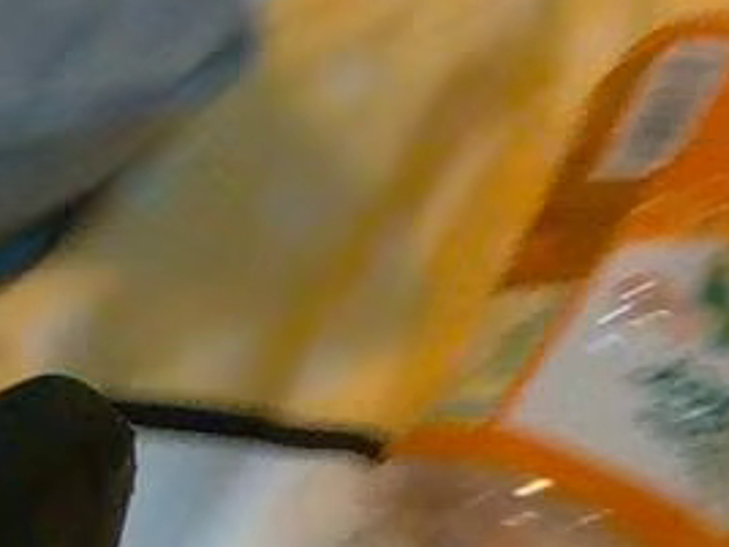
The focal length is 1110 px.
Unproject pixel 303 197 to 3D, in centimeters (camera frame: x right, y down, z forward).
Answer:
(-1.1, -1.3, 20.1)

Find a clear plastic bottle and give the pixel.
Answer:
(635, 387)

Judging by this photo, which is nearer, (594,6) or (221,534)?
(221,534)

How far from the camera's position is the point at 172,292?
0.18 meters

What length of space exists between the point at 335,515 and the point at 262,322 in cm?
3.6

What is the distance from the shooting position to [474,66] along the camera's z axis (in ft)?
0.73

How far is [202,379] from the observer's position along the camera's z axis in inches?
7.22

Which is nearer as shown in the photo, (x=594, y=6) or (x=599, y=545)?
(x=599, y=545)

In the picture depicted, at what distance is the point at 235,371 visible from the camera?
0.19m

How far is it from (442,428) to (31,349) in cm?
6.7

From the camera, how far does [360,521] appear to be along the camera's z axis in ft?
0.59

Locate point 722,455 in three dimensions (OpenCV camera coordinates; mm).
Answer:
(57, 29, 170)

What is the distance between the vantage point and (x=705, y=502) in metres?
0.17

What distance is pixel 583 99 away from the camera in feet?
0.72

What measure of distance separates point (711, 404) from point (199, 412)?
0.08m

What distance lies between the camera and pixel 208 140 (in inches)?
7.93
